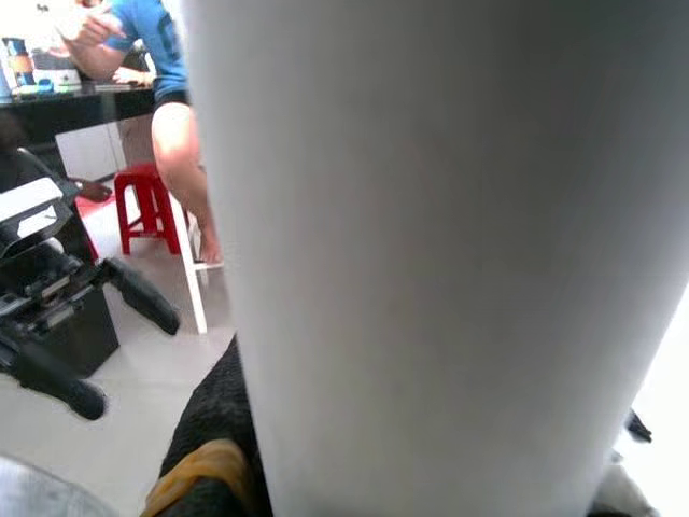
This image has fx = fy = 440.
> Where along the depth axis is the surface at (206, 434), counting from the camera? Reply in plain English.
The distance from the camera to the surface at (206, 434) is 6.4 cm.
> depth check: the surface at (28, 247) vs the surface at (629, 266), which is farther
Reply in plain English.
When the surface at (28, 247) and the surface at (629, 266) are compared by camera distance, the farther is the surface at (28, 247).
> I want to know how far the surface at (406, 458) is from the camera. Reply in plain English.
The depth of the surface at (406, 458) is 6.0 cm.
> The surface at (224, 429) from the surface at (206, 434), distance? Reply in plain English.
A string stretched from the surface at (224, 429) to the surface at (206, 434) would measure 0.3 cm.
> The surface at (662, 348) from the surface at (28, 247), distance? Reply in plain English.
The estimated distance from the surface at (28, 247) to the surface at (662, 348) is 30.4 cm.
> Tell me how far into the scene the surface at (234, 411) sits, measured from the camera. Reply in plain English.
The surface at (234, 411) has a depth from the camera of 6.8 cm.
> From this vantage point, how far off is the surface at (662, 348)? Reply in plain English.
Seen from the camera, the surface at (662, 348) lies at a depth of 6.0 cm.
